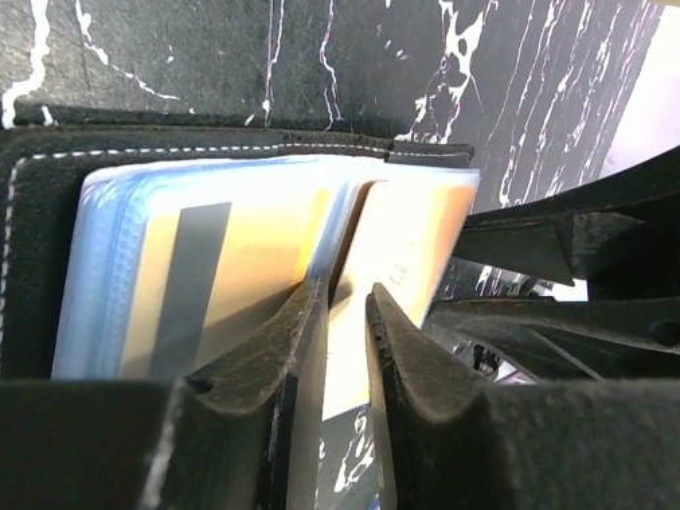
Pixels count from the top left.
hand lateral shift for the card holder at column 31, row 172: Left 4.4 centimeters.
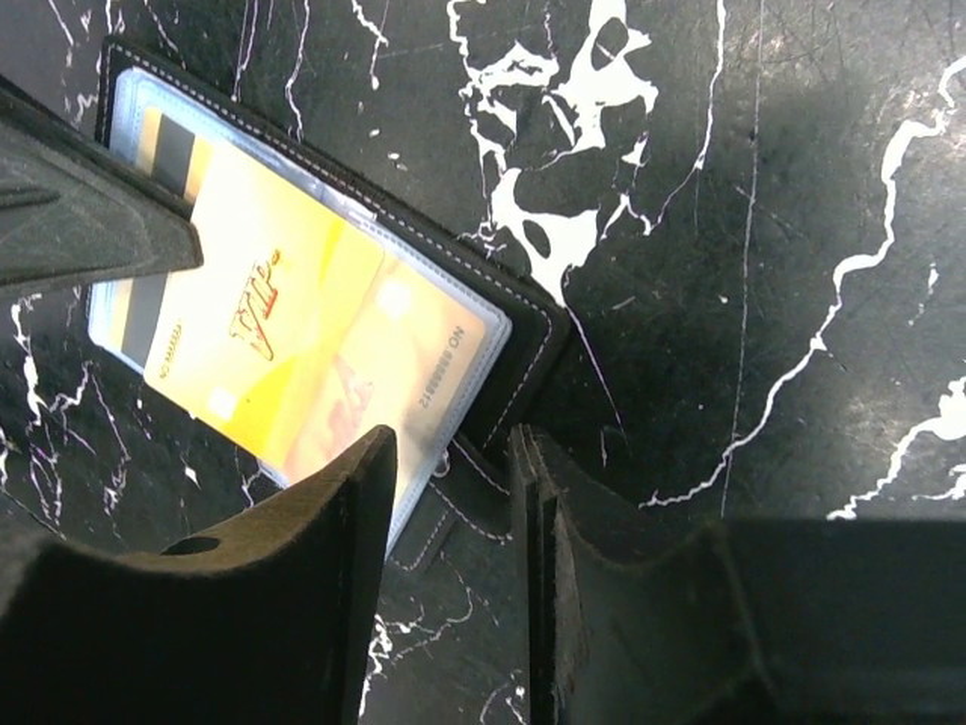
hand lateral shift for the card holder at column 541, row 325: Right 2.2 centimeters.
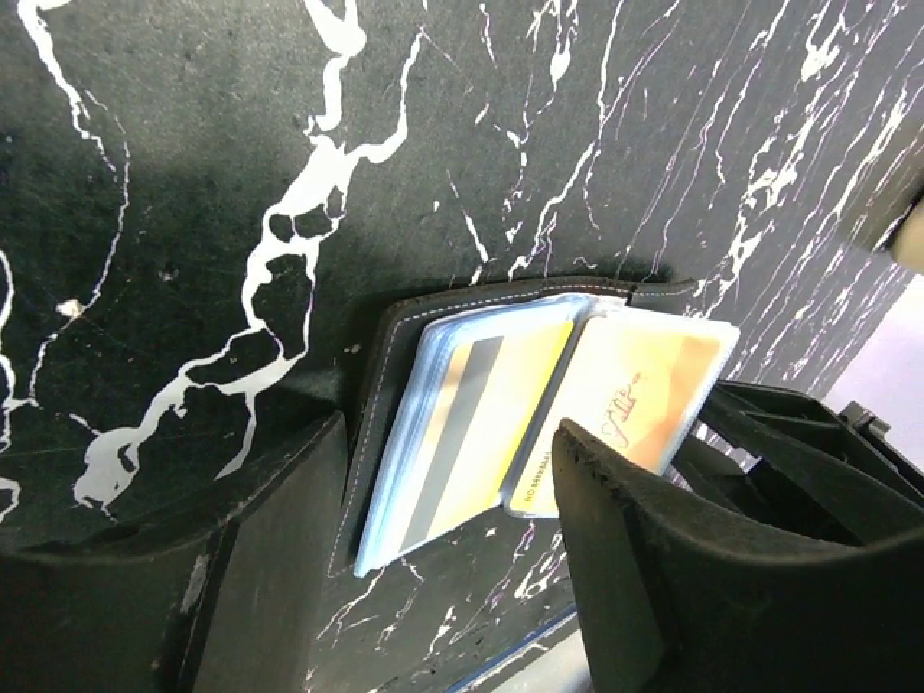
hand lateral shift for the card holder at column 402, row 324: Left 1.0 centimeters.
